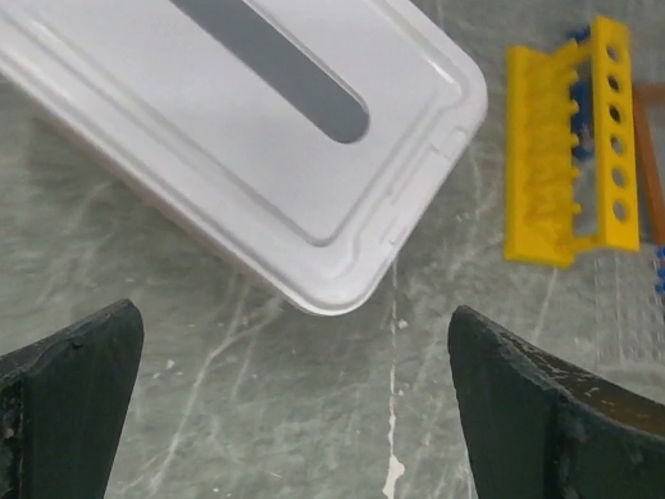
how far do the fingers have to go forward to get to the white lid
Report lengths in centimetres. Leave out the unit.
20.6

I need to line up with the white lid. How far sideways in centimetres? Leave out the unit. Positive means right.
-4.7

